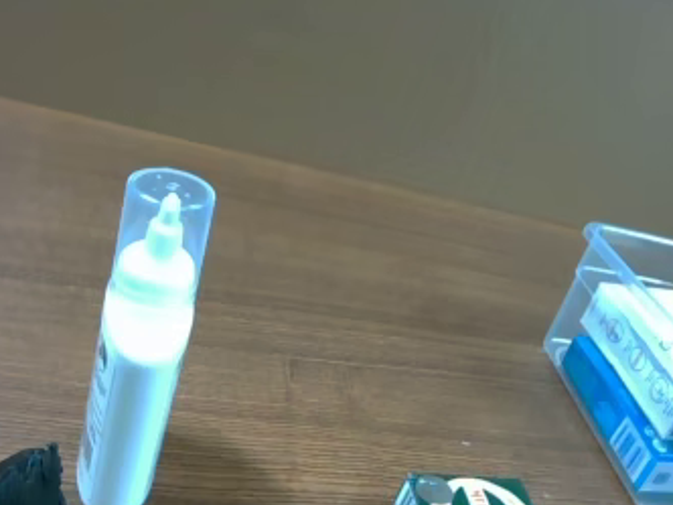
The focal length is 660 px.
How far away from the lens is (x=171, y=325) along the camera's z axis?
8.99 inches

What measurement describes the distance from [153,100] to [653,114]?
1.561ft

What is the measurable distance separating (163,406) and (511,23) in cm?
46.7

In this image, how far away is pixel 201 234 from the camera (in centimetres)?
22.9

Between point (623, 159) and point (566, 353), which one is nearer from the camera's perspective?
point (566, 353)

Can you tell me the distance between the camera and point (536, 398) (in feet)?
1.381

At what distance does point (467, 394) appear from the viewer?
15.94 inches

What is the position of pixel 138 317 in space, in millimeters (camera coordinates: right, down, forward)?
(-65, 22, 223)

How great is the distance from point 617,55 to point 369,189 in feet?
0.863

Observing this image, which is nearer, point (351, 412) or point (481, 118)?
point (351, 412)

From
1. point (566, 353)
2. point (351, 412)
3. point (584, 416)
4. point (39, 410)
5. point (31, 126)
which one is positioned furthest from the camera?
point (31, 126)

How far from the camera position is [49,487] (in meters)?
0.095

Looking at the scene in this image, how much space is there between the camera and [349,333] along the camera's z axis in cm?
42.5

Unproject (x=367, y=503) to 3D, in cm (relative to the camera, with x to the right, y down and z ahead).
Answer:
(1.5, 12.0, 31.3)

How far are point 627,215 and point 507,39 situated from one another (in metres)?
0.253

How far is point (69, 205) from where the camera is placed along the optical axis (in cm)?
45.9

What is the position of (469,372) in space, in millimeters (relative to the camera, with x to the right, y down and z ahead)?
(87, 78, 424)

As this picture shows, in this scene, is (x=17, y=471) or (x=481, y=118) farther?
(x=481, y=118)

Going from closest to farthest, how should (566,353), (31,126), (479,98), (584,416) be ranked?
(584,416) < (566,353) < (31,126) < (479,98)

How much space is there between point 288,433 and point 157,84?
356mm

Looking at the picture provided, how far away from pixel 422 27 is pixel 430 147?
4.52 inches

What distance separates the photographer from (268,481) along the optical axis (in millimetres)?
308

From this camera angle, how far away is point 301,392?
0.365 m
